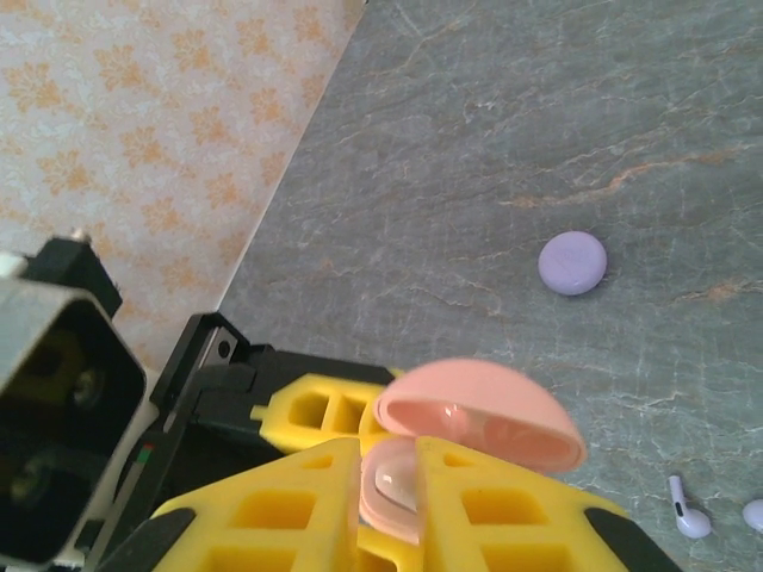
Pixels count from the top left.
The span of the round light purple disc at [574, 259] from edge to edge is 48 millimetres.
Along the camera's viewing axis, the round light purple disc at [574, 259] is 344 millimetres out.
